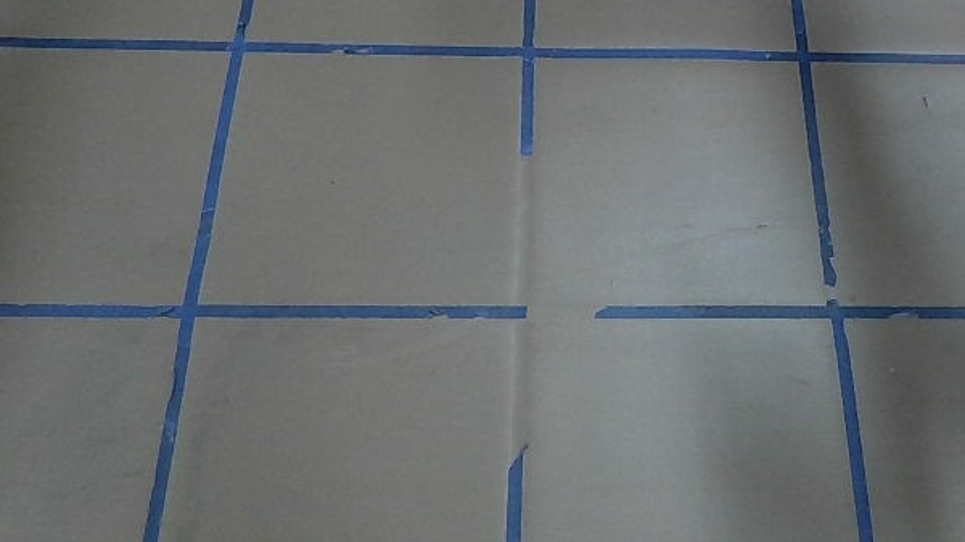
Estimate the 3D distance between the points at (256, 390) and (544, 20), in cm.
39.0
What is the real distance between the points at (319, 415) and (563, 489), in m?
0.18
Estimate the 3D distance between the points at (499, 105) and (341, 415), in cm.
28.4
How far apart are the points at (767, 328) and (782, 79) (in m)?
0.23
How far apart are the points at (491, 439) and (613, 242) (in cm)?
18.1
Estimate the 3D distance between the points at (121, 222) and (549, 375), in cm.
35.5
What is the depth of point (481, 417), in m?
0.81
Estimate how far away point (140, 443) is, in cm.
79.2
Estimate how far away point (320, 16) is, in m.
0.98
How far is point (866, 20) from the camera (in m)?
1.00
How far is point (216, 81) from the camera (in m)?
0.94
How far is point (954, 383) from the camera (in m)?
0.84
